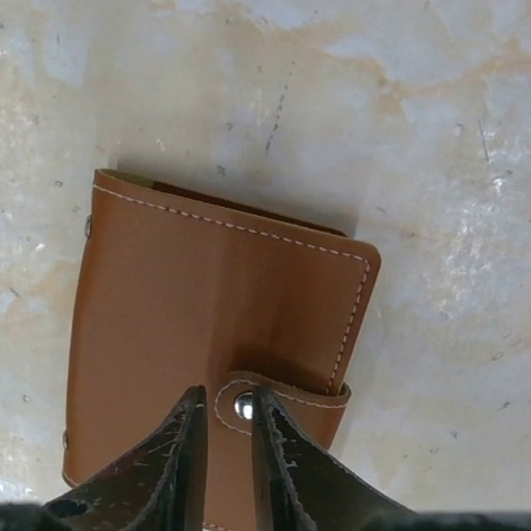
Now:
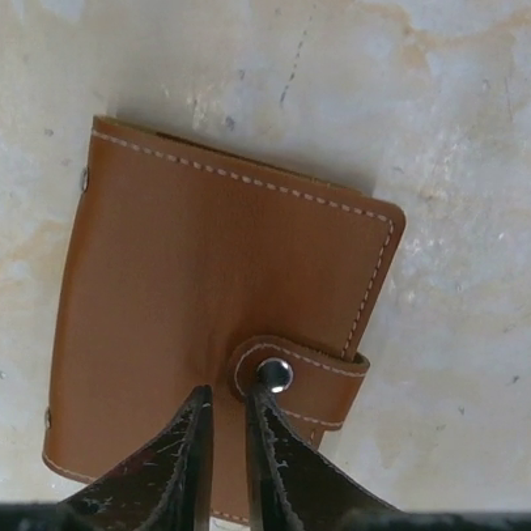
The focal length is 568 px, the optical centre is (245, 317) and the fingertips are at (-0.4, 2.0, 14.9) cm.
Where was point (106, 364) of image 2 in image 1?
[114, 391]
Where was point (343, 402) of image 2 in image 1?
[326, 431]
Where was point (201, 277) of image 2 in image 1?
[196, 313]
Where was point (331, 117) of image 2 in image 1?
[315, 162]
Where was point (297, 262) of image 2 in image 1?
[283, 299]
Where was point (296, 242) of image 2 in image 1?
[281, 281]
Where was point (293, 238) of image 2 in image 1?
[278, 277]
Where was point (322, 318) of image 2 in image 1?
[308, 350]
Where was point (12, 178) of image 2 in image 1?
[28, 224]
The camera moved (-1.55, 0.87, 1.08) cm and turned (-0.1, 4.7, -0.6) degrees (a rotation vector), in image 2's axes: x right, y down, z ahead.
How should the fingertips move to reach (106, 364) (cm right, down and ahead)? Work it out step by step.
Same point in image 1: (114, 391)
Lens distortion: small
Corrected for the turn = (114, 391) rotated by (0.1, -4.7, 0.6) degrees = (63, 390)
Disparity in x = 63 − 106 = -43 px
Pixels from centre = 63 − 245 = -182 px
Depth = (focal length × move right − pixels from centre × move ahead) ÷ disparity = (568 × (-1.55) − (-182) × 1.08) ÷ (-43) = (-880.4 − (-196.56)) ÷ (-43) = -683.84 ÷ (-43) = 15.9 cm
Right of the camera = (x − centre x) × depth ÷ focal length = (106 − 245) × 15.9 ÷ 568 = -3.9 cm
Down from the camera = (y − centre y) × depth ÷ focal length = (364 − 317) × 15.9 ÷ 568 = 1.3 cm
From the fingertips = (right, down, depth) − fingertips = (-3.9, 1.3, 15.9) − (-0.4, 2.0, 14.9) = (-3.5, -0.7, 1.0) cm
If I closed now, would that point be between the fingertips? maybe
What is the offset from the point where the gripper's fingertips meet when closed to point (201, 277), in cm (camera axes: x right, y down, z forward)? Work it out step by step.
Same point in image 1: (196, 313)
Lens distortion: small
Corrected for the turn = (196, 313) rotated by (0.1, -4.7, 0.6) degrees = (149, 311)
Disparity in x = 149 − 201 = -52 px
Pixels from centre = 149 − 245 = -96 px
Depth = (focal length × move right − pixels from centre × move ahead) ÷ disparity = (568 × (-1.55) − (-96) × 1.08) ÷ (-52) = (-880.4 − (-103.68)) ÷ (-52) = -776.72 ÷ (-52) = 14.9 cm
Right of the camera = (x − centre x) × depth ÷ focal length = (201 − 245) × 14.9 ÷ 568 = -1.2 cm
Down from the camera = (y − centre y) × depth ÷ focal length = (277 − 317) × 14.9 ÷ 568 = -1.0 cm
From the fingertips = (right, down, depth) − fingertips = (-1.2, -1.0, 14.9) − (-0.4, 2.0, 14.9) = (-0.8, -3.0, 0.0) cm
If I closed now, would that point be between the fingertips? no
